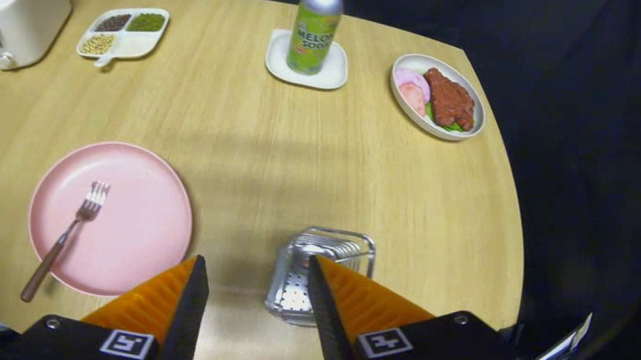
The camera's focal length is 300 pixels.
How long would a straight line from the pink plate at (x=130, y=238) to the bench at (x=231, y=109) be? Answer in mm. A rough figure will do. 235
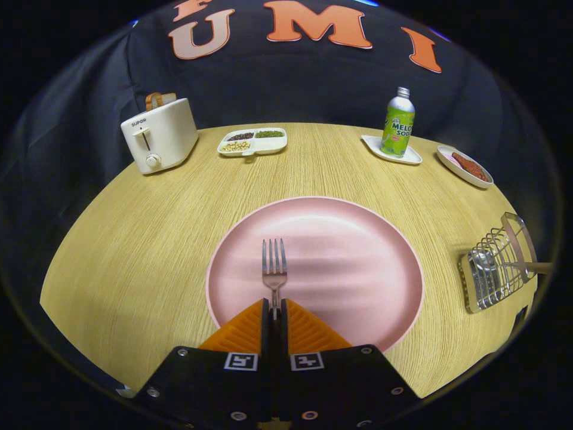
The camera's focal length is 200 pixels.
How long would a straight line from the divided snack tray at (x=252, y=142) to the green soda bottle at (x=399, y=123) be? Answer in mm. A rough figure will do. 315
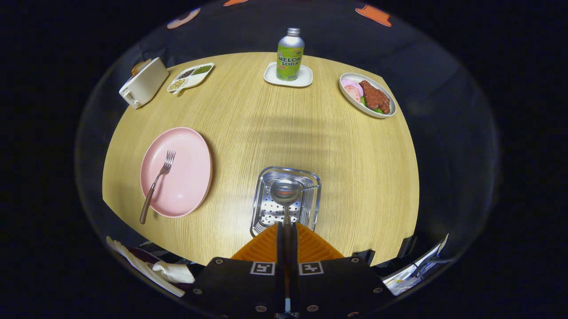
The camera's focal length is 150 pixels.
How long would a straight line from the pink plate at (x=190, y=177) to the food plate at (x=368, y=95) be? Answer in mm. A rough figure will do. 481
